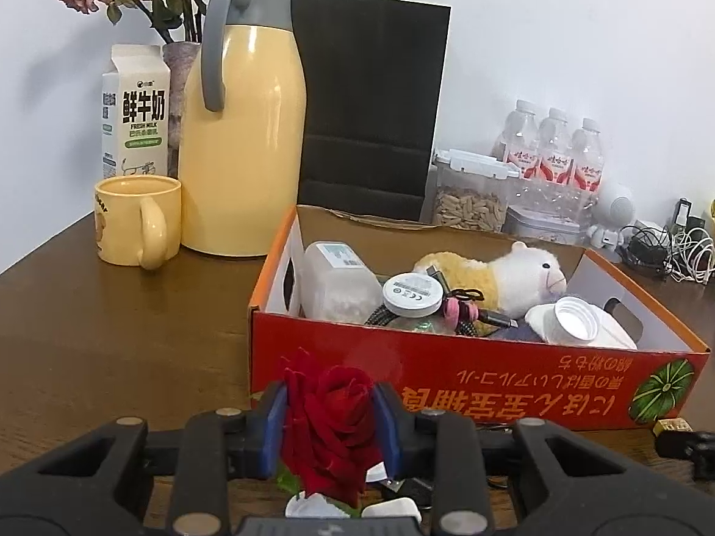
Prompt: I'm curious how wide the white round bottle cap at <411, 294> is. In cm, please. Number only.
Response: 3.9

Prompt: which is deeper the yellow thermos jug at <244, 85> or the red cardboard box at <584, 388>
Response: yellow thermos jug

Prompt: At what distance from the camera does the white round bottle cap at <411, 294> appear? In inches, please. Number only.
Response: 11.6

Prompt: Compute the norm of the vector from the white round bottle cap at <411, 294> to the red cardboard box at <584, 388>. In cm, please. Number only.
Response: 13.0

